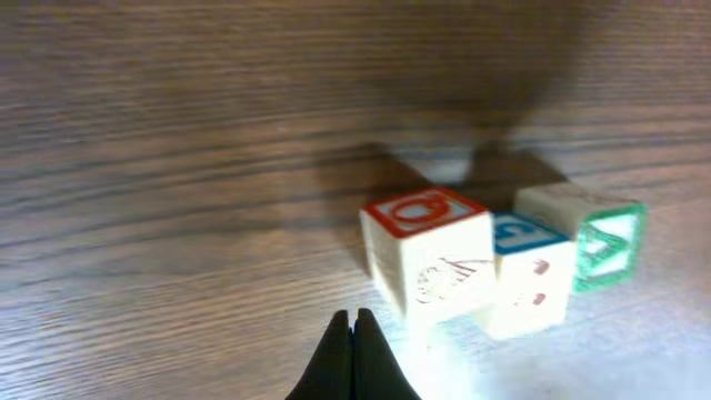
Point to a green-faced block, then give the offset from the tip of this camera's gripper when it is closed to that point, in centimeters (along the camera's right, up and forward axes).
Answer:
(598, 241), offset (8.2, 2.0, 2.5)

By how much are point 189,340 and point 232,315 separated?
16 millimetres

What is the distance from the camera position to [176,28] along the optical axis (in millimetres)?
91

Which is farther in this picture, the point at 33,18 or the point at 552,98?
the point at 552,98

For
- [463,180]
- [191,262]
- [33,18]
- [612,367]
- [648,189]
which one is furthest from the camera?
[612,367]

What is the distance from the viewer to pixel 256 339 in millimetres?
123

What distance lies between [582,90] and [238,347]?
15.9 centimetres

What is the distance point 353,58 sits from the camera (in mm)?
107

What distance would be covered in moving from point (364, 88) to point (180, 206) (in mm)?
65

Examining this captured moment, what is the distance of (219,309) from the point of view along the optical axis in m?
0.12

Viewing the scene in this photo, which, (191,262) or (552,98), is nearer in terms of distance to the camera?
(191,262)

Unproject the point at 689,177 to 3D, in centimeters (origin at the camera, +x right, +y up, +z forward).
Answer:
(16.3, 1.2, 17.5)

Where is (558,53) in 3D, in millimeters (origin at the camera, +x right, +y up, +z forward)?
(73, 53, 130)

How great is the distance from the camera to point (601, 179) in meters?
0.15

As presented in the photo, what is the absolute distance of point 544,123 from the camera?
13.7cm

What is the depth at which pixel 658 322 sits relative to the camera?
0.667ft

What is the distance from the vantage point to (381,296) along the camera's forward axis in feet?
0.44

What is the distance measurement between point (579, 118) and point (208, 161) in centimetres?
13.8

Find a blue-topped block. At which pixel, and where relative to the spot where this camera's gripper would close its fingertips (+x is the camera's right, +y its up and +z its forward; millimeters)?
[529, 276], offset (56, 10, 19)
